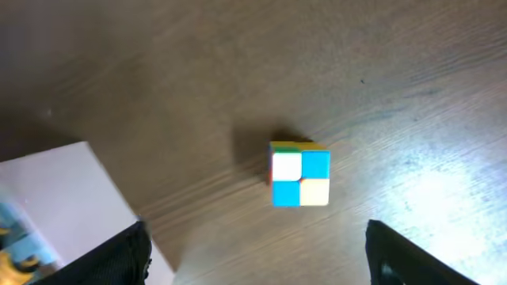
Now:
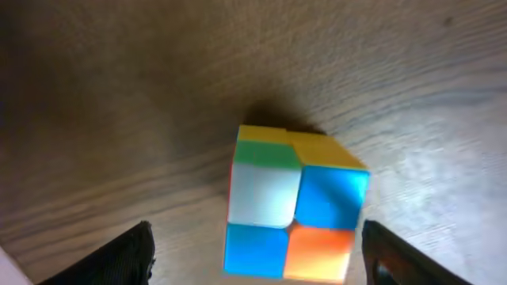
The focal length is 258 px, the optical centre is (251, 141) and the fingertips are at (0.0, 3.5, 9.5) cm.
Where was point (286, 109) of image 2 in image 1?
[292, 131]
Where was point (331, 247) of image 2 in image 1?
[319, 187]
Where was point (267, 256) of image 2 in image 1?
[292, 195]
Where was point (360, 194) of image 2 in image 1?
[327, 162]
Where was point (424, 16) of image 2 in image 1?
[350, 80]
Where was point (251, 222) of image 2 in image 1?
[284, 179]
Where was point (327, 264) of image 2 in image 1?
[318, 196]
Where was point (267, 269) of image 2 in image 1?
[293, 202]
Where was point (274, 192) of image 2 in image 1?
[291, 165]
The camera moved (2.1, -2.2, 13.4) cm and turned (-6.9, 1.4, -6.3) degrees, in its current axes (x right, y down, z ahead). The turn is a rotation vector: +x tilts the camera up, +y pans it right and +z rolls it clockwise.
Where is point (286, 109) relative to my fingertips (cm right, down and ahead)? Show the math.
Same point in image 1: (292, 131)
Lens distortion: small
With the camera's turn undone = (292, 131) rotated by (6.9, -1.4, 6.3) degrees = (289, 104)
Parallax in y = 104 − 109 = -5 px, too small to triangulate
Estimated depth ≈ 13.5 cm
Right of the camera = (x − centre x) × depth ÷ focal length = (286 − 251) × 13.5 ÷ 258 = 1.8 cm
Down from the camera = (y − centre y) × depth ÷ focal length = (109 − 141) × 13.5 ÷ 258 = -1.7 cm
From the fingertips = (right, down, depth) − fingertips = (1.8, -1.7, 13.5) − (0.0, 3.5, 9.5) = (1.8, -5.2, 4.0) cm
Between the fingers? no
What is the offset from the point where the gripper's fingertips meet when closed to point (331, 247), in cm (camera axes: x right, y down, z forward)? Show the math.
Same point in image 1: (319, 187)
Lens distortion: small
With the camera's turn undone = (319, 187) rotated by (6.9, -1.4, 6.3) degrees = (308, 162)
Parallax in y = 162 − 247 = -85 px
Pixels from centre = 162 − 141 = 21 px
Depth = (focal length × move down − pixels from centre × move ahead) ÷ parallax = (258 × (-2.2) − 21 × 13.4) ÷ (-85) = (-567.6 − 281.4) ÷ (-85) = -849 ÷ (-85) = 10.0 cm
Right of the camera = (x − centre x) × depth ÷ focal length = (331 − 251) × 10.0 ÷ 258 = 3.1 cm
Down from the camera = (y − centre y) × depth ÷ focal length = (247 − 141) × 10.0 ÷ 258 = 4.1 cm
From the fingertips = (right, down, depth) − fingertips = (3.1, 4.1, 10.0) − (0.0, 3.5, 9.5) = (3.1, 0.6, 0.5) cm
Between the fingers? maybe
